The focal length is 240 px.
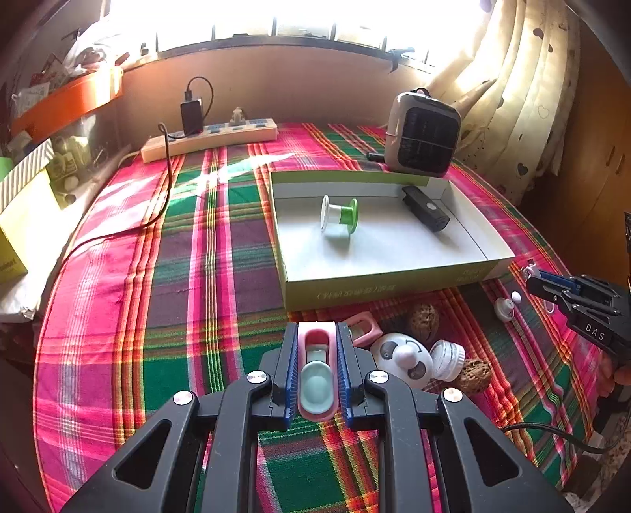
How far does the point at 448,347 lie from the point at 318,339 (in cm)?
9.2

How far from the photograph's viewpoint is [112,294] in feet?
0.52

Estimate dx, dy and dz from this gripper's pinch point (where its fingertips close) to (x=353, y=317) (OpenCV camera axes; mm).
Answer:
(25, -2, 24)

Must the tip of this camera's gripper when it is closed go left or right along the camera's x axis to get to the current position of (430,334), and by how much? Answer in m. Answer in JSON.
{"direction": "right", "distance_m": 0.080}

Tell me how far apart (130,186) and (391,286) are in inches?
14.73

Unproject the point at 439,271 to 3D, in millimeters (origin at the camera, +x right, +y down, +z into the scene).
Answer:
(98, 3, 175)

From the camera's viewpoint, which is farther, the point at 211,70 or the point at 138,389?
the point at 211,70

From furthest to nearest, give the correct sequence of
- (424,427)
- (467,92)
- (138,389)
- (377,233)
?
(467,92)
(377,233)
(138,389)
(424,427)

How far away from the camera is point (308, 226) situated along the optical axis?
235mm

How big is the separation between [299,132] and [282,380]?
474 mm

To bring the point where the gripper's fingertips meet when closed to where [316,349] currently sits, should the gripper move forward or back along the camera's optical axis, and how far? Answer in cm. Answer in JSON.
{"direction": "back", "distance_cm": 2.4}

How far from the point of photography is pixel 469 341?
16.8 centimetres

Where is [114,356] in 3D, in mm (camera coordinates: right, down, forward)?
(-151, 67, 127)

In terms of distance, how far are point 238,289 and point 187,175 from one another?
0.22 m

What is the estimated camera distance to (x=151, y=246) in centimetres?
20.1

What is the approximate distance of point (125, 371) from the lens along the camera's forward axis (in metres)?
0.12

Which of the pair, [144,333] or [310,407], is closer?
[310,407]

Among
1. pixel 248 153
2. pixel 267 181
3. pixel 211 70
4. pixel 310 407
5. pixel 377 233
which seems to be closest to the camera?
pixel 310 407

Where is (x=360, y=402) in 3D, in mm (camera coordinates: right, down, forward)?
(15, 44, 69)

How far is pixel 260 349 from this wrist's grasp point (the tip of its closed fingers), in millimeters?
47

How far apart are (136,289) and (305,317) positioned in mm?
148

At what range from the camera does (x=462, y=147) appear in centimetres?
54.2

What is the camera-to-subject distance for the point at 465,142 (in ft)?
1.77

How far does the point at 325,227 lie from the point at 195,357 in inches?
6.50

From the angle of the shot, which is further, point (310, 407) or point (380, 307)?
point (380, 307)

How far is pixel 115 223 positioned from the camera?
8.47 inches

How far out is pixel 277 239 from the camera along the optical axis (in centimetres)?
17.9
